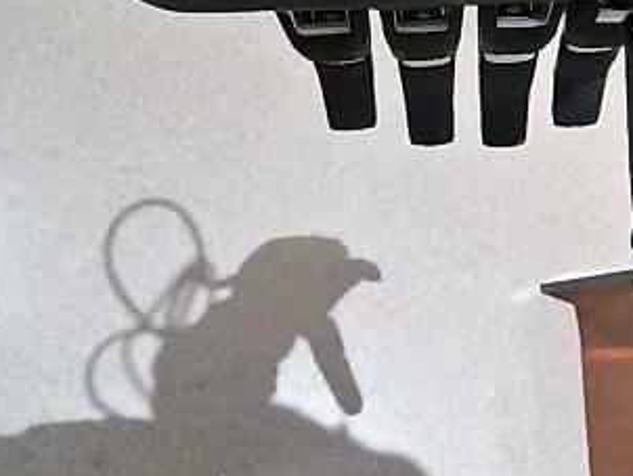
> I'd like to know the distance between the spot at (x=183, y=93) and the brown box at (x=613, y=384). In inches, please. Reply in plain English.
My estimate is 19.0 inches.
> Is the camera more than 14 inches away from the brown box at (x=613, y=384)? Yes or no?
Yes
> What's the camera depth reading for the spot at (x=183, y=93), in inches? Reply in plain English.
I'd estimate 25.9 inches.
